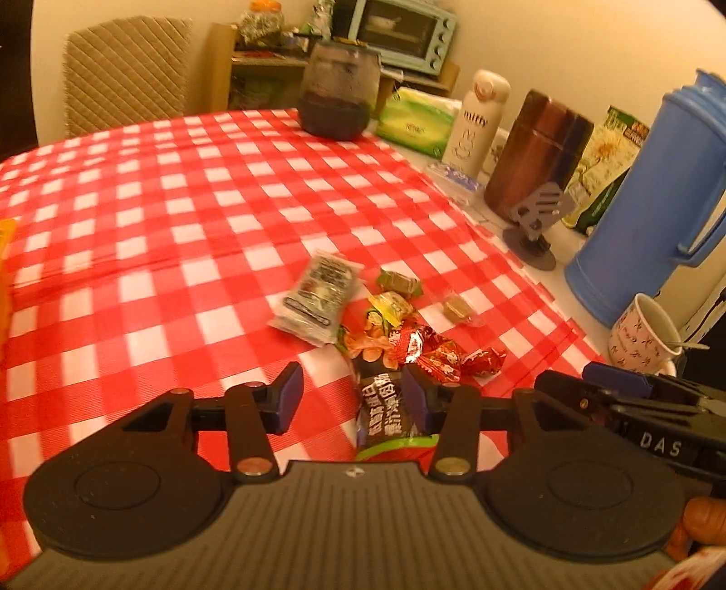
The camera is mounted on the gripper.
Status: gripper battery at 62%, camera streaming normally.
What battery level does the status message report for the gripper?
The gripper battery is at 62%.
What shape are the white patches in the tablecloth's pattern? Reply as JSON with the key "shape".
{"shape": "square"}
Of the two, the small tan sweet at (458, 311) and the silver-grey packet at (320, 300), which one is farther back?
The small tan sweet.
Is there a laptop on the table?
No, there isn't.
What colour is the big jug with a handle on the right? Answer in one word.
Blue
